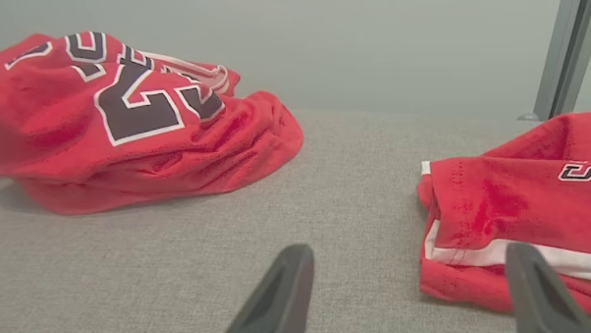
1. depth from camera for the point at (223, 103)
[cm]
Roughly 36.0 centimeters
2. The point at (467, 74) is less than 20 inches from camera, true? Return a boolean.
False
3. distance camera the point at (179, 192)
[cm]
Roughly 32.4 centimeters
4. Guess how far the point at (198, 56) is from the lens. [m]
Roughly 0.751 meters
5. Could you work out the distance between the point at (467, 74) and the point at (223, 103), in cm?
Roughly 46.6 centimeters
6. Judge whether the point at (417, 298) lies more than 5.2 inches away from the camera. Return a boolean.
True
